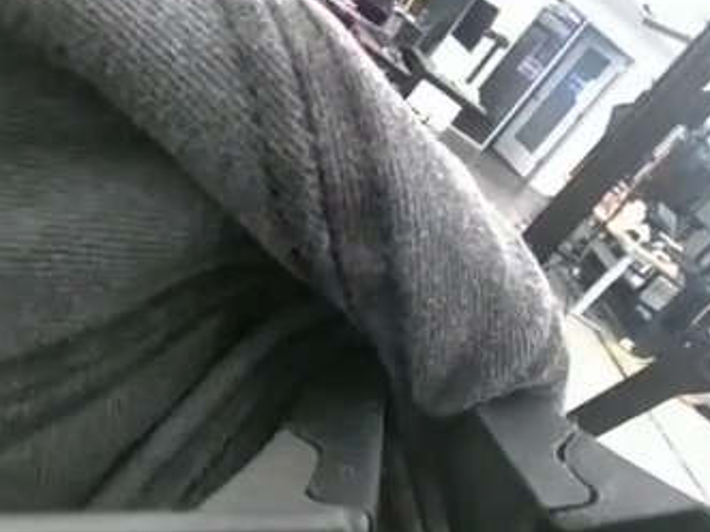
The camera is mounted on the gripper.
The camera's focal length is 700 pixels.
Operator: Which is at less depth: point 575,185 or point 24,146?
Robot: Point 24,146.
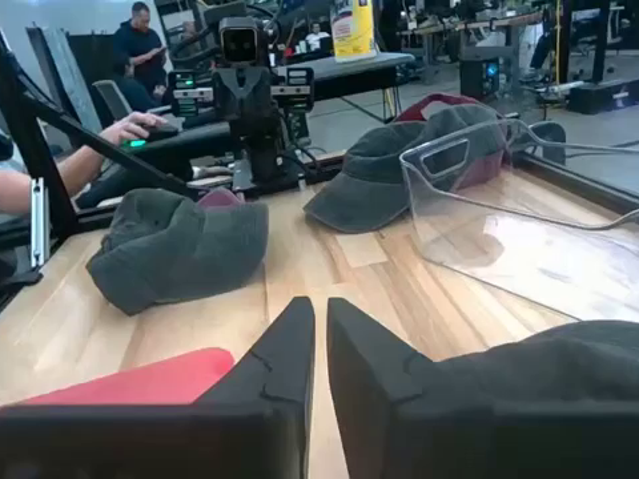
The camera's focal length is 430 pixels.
Operator: Which is at less depth: point 63,333 or point 370,225?
Robot: Point 63,333.
